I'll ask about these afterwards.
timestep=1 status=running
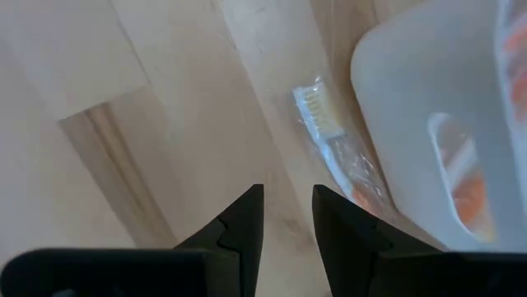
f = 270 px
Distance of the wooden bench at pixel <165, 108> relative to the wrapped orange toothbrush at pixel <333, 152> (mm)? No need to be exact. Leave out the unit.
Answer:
94
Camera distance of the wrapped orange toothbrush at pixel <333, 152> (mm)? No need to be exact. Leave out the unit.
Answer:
154
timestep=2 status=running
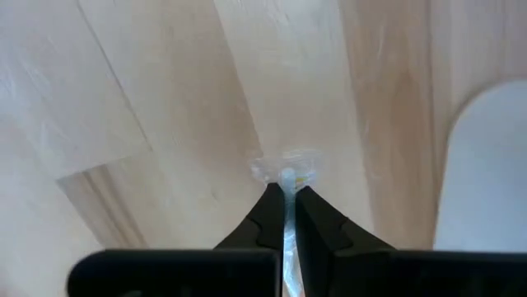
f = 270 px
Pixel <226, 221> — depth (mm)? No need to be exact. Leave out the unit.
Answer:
130
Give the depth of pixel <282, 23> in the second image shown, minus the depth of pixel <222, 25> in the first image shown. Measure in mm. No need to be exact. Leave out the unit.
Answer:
-28
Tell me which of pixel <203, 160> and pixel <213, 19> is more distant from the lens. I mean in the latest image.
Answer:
pixel <203, 160>
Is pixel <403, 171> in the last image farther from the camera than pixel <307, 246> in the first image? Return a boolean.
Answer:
false
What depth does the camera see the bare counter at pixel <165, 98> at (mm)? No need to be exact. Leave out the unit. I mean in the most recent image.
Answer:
105
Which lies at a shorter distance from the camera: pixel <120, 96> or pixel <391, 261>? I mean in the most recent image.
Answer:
pixel <391, 261>
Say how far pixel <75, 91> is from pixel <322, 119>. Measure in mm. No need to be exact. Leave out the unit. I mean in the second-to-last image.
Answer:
120
